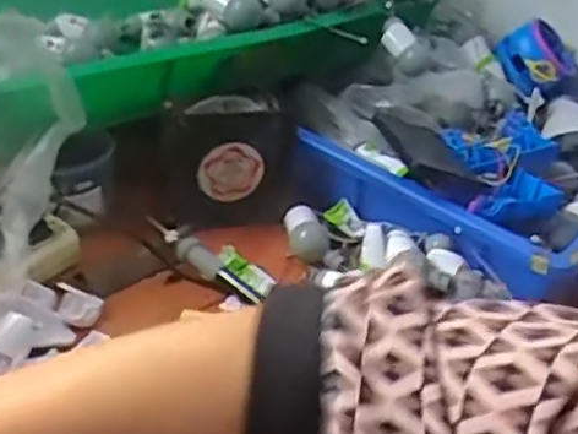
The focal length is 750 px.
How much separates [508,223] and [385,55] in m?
0.217

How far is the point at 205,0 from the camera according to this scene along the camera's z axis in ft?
2.330

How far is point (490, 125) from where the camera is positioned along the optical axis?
82.5 cm

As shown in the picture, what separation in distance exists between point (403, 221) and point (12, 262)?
0.343 meters

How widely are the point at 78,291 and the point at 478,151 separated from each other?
0.391 m

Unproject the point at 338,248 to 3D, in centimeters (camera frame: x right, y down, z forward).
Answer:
(4.6, 2.9, 68.9)

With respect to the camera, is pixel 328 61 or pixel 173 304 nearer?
pixel 173 304

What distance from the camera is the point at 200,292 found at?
615 millimetres

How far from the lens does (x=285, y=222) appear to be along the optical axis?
717 millimetres

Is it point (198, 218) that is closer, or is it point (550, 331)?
point (550, 331)

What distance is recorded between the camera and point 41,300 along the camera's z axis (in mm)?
573

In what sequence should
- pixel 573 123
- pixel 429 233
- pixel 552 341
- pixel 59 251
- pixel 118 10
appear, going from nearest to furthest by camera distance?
pixel 552 341
pixel 59 251
pixel 429 233
pixel 573 123
pixel 118 10

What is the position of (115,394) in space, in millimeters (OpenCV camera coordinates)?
(-58, 59, 251)

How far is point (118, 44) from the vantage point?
724 millimetres

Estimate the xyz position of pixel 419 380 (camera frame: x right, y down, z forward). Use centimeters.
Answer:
(4.6, 5.7, 26.3)

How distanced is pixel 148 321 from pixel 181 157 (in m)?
0.151

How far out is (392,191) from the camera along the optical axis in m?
0.682

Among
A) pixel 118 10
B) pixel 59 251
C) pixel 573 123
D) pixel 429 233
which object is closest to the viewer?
pixel 59 251

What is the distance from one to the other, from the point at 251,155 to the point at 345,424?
0.424 m

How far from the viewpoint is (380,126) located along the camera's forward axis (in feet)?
2.453

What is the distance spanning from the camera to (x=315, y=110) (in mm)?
773

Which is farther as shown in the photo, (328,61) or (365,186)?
(328,61)

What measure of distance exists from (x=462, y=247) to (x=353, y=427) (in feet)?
1.363
